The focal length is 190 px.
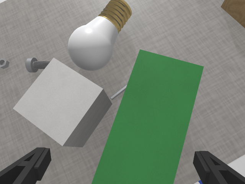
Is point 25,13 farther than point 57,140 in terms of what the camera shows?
Yes

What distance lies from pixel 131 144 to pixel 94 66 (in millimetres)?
89

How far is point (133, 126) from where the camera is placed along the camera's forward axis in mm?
115

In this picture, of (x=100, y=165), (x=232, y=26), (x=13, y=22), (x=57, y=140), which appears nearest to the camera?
(x=100, y=165)

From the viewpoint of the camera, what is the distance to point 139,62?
0.414 feet

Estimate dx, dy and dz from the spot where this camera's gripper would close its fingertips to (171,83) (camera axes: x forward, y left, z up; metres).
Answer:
(0.013, -0.030, 0.040)

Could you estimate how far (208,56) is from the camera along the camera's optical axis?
19.5cm

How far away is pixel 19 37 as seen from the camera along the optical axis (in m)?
0.221

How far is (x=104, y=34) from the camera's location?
172 mm

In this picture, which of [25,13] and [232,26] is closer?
[232,26]

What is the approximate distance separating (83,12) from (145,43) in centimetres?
8.2

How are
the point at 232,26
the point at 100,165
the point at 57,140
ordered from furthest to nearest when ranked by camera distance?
the point at 232,26 → the point at 57,140 → the point at 100,165

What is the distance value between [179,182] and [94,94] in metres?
0.104

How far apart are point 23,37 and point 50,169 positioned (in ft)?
0.484

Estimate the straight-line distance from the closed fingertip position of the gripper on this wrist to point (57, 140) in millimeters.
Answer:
52

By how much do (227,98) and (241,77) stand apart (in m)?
0.026

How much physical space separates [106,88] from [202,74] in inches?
3.76

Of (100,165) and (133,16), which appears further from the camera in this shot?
(133,16)

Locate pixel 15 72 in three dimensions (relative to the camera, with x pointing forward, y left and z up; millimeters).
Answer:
(209, 115, 21)

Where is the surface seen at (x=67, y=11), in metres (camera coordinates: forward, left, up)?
(0.226, 0.064, 0.094)

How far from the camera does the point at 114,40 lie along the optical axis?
0.183m

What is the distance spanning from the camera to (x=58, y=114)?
0.458 feet

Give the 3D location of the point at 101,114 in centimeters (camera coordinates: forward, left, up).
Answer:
(17.5, 1.9, -2.0)

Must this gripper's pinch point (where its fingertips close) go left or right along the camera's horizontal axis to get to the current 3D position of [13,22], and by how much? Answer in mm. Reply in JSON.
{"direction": "left", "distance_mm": 127}

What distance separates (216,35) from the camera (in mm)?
200

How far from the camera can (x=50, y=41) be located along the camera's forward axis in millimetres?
216
